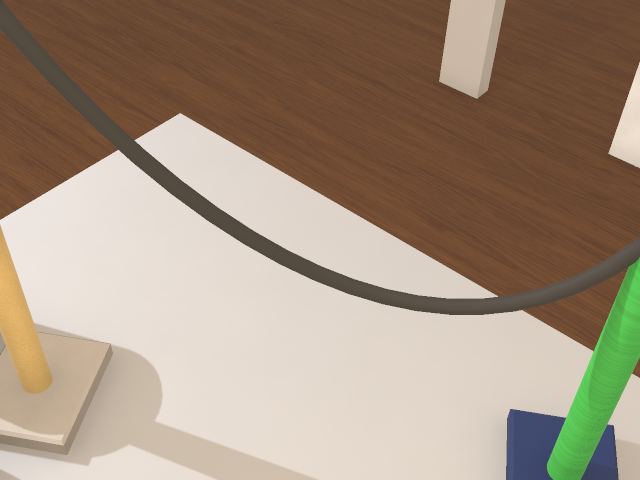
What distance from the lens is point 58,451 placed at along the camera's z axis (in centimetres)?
50.4

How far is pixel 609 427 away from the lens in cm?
51.4

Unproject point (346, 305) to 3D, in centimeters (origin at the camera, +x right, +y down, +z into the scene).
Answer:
(1.9, 4.8, 60.0)

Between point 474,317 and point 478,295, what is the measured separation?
0.022 meters

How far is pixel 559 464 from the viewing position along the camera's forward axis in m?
0.476

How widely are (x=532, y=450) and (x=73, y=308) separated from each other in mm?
329

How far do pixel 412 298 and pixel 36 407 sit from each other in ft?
0.845

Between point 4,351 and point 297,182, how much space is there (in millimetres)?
272

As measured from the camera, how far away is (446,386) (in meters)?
0.551

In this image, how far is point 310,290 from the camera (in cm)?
61.0

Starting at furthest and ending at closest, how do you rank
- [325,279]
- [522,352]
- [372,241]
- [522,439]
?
[372,241] > [522,352] > [522,439] > [325,279]

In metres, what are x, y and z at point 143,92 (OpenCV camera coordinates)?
(-0.424, -0.355, 1.982)

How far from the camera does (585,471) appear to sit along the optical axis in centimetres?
49.2

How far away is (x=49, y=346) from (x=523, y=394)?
0.317 metres

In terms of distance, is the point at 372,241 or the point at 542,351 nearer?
the point at 542,351

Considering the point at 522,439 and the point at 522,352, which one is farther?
the point at 522,352

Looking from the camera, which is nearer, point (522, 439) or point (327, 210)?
point (522, 439)

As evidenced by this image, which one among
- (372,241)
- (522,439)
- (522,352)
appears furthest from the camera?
(372,241)

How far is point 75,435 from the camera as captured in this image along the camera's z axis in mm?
515

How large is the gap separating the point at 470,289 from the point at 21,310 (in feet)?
1.040

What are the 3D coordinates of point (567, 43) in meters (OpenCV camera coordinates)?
(0.657, -0.522, 2.189)

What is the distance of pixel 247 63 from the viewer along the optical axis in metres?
2.083

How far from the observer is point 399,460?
0.511 m
